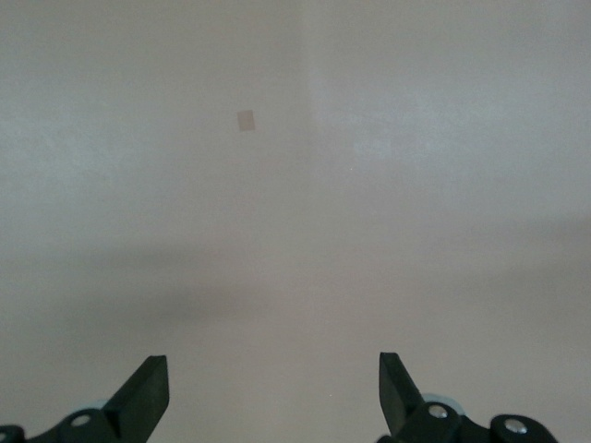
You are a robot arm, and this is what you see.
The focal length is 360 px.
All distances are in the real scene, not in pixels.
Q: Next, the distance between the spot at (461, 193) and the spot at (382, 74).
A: 0.223 metres
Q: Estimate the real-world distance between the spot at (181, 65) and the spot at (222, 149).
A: 0.137 metres
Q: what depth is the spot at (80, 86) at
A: 0.525 metres
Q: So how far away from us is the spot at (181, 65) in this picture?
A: 0.527 metres
